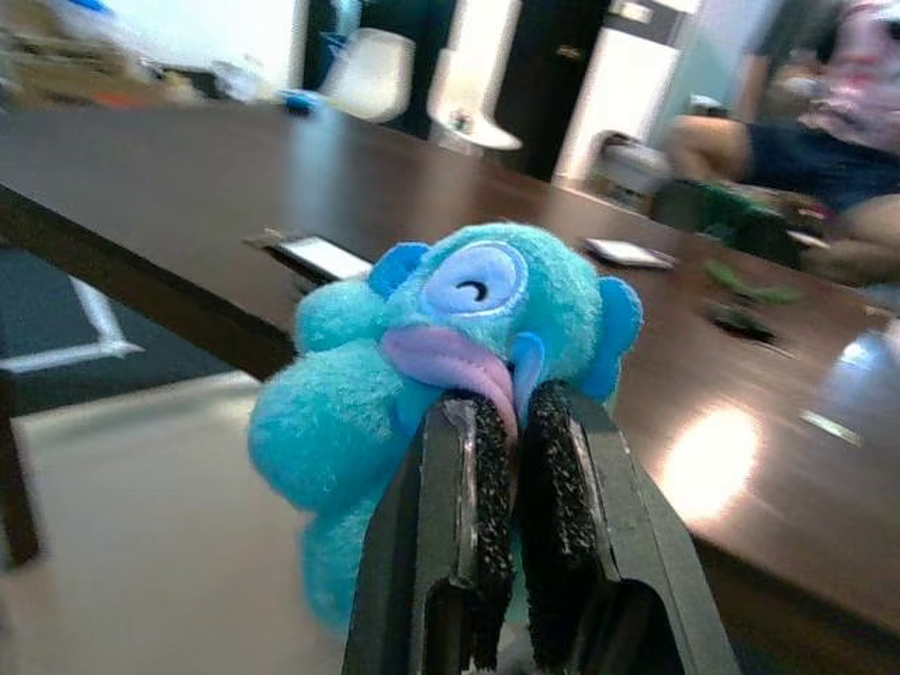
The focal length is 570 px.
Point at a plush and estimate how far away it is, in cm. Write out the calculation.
Location: (495, 310)
Opposite edges: (286, 498), (570, 250)
Size in the image = √((570 - 286)² + (498 - 250)²) = 377 px
True size ≈ 7.2 cm
Distance from the camera = focal length × true size / size in the image = 570 × 7.2 / 377 = 10.9 cm
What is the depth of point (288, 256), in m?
0.497
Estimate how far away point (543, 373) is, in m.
0.101
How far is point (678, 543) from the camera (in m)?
0.069
